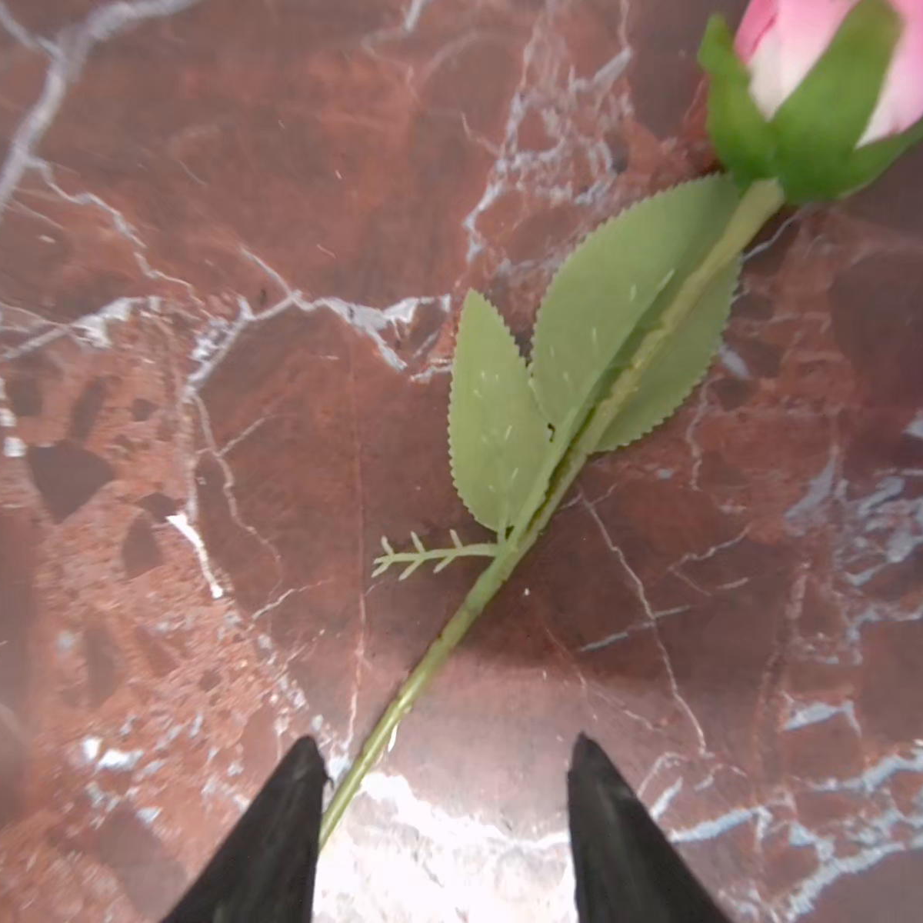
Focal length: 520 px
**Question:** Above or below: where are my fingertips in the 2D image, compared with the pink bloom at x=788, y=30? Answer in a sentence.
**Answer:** In the 2D image, the fingertips are below the pink bloom at x=788, y=30.

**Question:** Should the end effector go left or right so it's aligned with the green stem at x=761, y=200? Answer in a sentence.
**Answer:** The green stem at x=761, y=200 is positioned to the gripper's right.

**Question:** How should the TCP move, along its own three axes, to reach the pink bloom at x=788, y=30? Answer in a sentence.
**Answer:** To land the fingertips on the pink bloom at x=788, y=30, translate the gripper 70 millimetres to the right, 113 millimetres up and 63 millimetres forward.

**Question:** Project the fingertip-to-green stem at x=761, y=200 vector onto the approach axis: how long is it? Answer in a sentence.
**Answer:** The remaining forward travel before the fingers are even with the green stem at x=761, y=200 is 66 millimetres.

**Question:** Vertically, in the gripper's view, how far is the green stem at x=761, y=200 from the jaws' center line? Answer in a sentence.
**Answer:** The gripper's vertical error to the green stem at x=761, y=200, expressed in its own frame, is 85 millimetres up.

